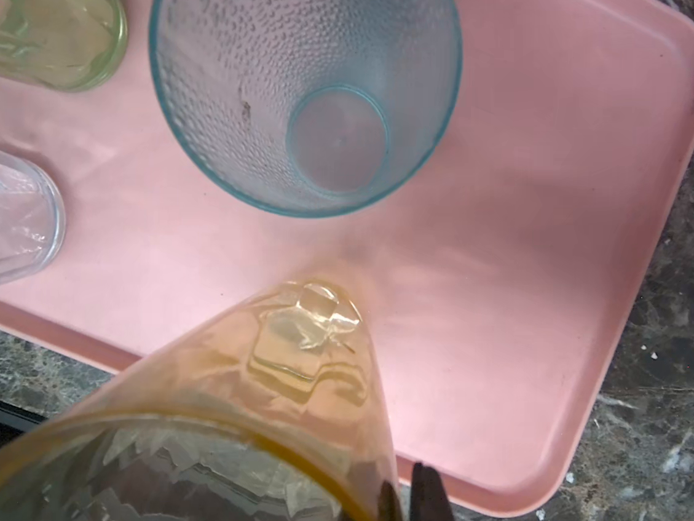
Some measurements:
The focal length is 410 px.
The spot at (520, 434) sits 9 in from the camera.
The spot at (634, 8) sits 8 in from the camera.
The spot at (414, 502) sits 3 in from the camera.
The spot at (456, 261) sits 9 in from the camera.
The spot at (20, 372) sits 10 in from the camera.
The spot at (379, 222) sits 9 in from the camera.
